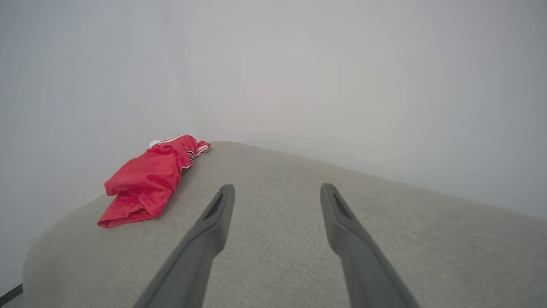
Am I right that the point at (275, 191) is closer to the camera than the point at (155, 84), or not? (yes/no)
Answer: yes
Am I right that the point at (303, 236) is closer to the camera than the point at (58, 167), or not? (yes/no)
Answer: yes
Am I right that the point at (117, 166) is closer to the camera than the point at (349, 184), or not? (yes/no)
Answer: no
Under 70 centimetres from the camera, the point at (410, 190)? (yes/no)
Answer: yes
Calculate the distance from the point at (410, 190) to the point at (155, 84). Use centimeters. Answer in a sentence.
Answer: It comes to 99.5 centimetres.
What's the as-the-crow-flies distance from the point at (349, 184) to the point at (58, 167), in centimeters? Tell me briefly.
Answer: 95.5 centimetres or so.
